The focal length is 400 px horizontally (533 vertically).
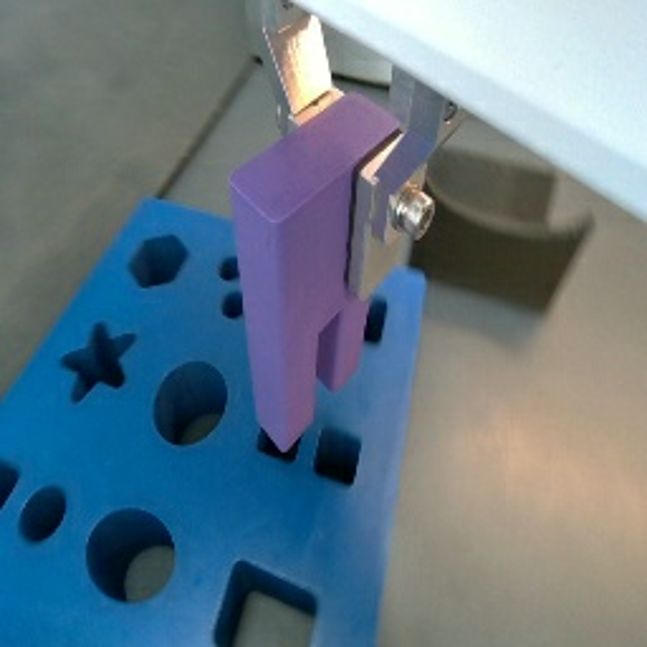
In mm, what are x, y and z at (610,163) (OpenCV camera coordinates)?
(45, -19, 61)

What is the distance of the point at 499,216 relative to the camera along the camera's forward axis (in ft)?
1.223

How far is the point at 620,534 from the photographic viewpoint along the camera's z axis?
0.246 metres

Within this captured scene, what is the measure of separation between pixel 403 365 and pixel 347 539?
0.287 feet

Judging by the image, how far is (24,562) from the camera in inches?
7.47

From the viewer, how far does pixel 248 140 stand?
44.9 centimetres

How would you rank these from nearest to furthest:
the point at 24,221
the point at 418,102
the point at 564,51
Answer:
the point at 564,51 → the point at 418,102 → the point at 24,221

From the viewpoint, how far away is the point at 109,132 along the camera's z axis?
34.5 centimetres

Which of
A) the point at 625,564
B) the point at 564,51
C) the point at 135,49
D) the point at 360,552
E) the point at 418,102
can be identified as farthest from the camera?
the point at 135,49

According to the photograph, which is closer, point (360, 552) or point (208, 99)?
point (360, 552)

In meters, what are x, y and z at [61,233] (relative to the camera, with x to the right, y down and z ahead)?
(-0.203, -0.055, 0.313)

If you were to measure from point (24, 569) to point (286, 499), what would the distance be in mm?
128

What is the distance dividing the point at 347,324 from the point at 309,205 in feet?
0.216

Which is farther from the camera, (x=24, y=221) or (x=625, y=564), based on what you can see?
(x=24, y=221)

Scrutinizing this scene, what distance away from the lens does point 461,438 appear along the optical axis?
0.276m

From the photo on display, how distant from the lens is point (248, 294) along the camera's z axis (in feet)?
0.448

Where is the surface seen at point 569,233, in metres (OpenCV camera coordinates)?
(0.182, -0.050, 0.282)

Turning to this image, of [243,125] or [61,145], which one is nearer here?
[61,145]

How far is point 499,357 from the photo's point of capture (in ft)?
1.015

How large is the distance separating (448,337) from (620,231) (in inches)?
8.32

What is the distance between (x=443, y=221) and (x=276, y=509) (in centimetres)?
20.6

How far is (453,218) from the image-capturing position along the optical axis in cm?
30.3

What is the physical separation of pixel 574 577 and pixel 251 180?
0.837 feet
